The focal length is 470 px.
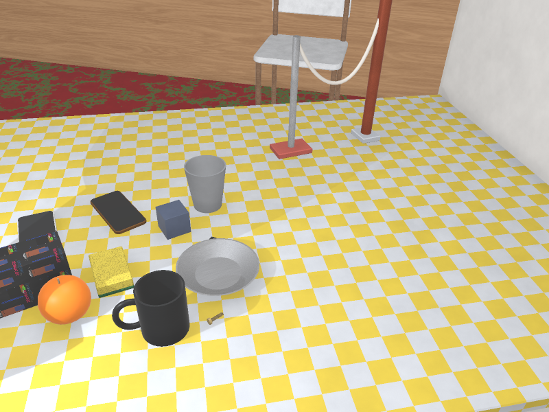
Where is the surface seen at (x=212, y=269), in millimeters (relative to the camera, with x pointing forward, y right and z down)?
(866, -114, 116)

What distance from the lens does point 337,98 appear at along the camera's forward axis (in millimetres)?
2767

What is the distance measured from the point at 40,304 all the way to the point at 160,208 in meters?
0.29

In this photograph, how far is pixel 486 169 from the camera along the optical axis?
1189 mm

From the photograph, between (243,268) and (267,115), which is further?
(267,115)

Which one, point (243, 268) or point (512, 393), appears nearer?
point (512, 393)

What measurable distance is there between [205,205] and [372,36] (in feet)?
1.90

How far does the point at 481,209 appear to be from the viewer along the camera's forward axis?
1047 mm

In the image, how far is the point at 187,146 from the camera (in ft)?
4.08

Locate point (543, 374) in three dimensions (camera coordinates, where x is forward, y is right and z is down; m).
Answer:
(0.708, 0.402, 0.252)

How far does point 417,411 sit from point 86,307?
0.52 metres

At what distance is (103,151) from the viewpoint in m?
1.21

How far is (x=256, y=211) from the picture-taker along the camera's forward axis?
1.02m

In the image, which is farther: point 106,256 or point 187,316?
point 106,256

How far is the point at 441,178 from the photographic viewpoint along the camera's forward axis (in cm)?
114.9

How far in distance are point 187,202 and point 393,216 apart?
44.9 cm

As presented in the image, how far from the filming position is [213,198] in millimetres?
989
